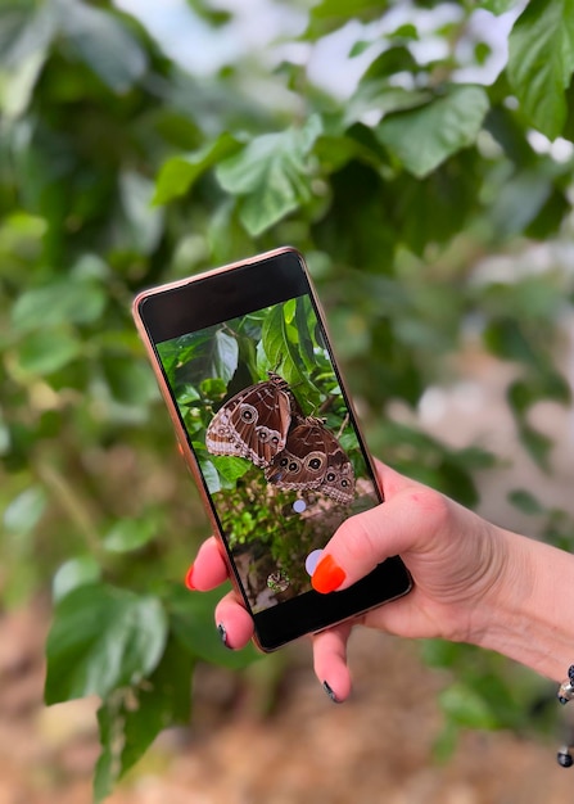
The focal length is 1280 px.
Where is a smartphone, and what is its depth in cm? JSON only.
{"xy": [265, 433], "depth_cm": 55.0}
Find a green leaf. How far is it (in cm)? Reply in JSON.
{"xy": [102, 641], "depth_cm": 57.3}
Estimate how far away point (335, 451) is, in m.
0.563
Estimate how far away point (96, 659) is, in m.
0.566
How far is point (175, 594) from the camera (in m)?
0.605
